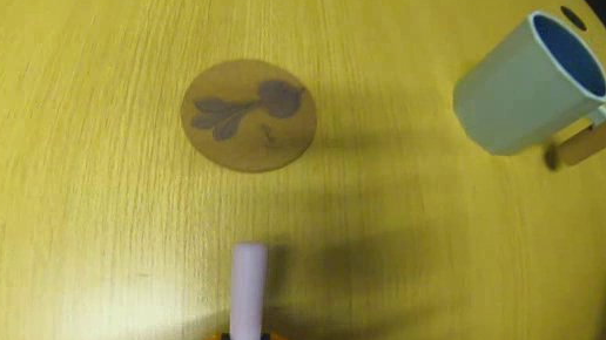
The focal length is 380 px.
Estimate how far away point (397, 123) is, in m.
0.220
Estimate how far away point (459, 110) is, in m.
0.225
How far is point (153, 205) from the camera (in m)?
0.182
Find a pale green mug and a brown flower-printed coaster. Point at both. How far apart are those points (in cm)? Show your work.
Pale green mug: at (527, 90), depth ~ 16.4 cm
Brown flower-printed coaster: at (248, 115), depth ~ 20.5 cm
Difference in the image plane ~ 15.9 cm
Depth difference = 20.5 - 16.4 = 4.1 cm
Total distance = sqrt(difference in the image plane**2 + depth difference**2) = sqrt(15.9**2 + 4.1**2) = 16.4 cm
